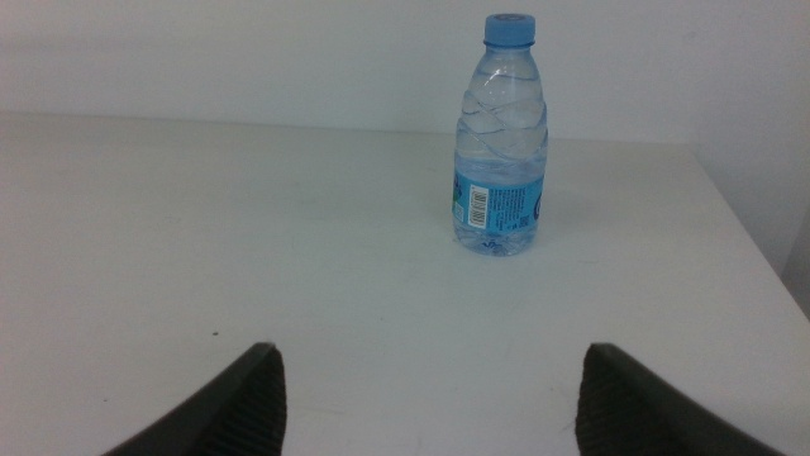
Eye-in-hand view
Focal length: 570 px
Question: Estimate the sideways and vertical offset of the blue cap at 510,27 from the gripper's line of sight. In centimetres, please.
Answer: right by 5.6 and up by 6.4

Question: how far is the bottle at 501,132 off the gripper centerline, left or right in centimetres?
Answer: right by 5.6

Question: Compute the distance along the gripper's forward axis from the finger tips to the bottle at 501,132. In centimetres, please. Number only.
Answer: 27.3

